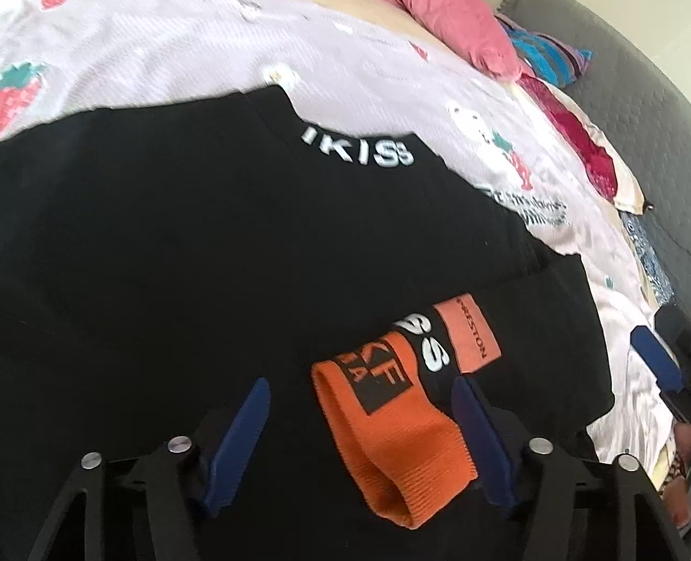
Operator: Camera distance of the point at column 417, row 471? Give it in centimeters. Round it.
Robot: The camera is 12 cm from the point at column 417, row 471.
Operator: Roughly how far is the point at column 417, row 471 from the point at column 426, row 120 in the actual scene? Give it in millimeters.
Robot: Estimated: 326 mm.
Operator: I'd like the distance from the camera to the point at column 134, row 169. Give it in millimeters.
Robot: About 135 mm.
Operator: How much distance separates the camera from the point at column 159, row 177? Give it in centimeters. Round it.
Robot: I'd say 14 cm.
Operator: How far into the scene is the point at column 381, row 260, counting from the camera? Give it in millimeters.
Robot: Maybe 182 mm.
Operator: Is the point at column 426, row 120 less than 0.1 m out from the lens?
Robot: No
